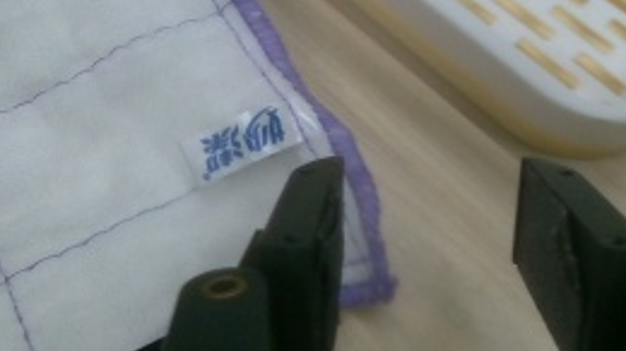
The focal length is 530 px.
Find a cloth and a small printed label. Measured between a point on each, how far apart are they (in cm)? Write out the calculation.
Cloth: at (104, 56), depth ≈ 14.4 cm
Small printed label: at (261, 133), depth ≈ 13.4 cm
Gap in the image plane ≈ 5.1 cm
Depth gap = 14.4 - 13.4 = 1.0 cm
Straight-line distance = sqrt(gap in the image plane^2 + depth gap^2) = sqrt(5.1^2 + 1.0^2) = 5.2 cm
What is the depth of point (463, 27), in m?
0.143
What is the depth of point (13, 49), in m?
0.148
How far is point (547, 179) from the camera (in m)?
0.090
